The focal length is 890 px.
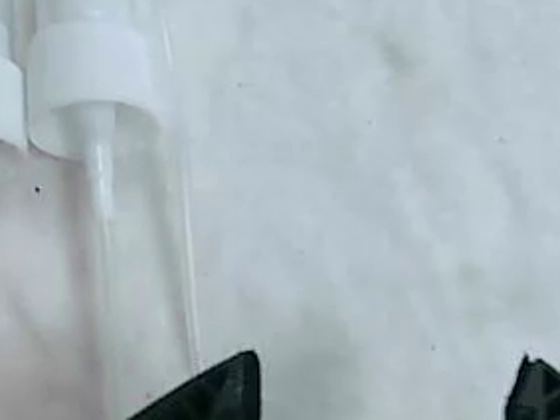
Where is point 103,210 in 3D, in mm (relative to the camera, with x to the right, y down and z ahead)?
(-34, 0, 175)

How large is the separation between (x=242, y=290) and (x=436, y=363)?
0.040m

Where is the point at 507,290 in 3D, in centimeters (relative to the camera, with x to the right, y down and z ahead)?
(4.4, 1.5, 17.1)

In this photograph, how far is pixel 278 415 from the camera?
0.541 ft

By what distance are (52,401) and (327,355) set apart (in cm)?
5.2

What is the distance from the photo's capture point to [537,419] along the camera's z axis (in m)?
0.116

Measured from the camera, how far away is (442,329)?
16.9cm

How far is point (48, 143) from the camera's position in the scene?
175 mm

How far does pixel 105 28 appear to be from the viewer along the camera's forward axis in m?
0.171

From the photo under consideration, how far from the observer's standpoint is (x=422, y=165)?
17.9cm

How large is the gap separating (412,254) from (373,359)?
0.022 metres

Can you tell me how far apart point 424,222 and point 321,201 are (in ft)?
0.068

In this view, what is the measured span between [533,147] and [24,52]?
0.104 meters

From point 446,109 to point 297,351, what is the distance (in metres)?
0.058

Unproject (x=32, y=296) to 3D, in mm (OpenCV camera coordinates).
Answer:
(-47, 17, 173)

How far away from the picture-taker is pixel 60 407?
167 mm

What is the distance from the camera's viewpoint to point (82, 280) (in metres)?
0.174

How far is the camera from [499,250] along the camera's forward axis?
0.568 feet
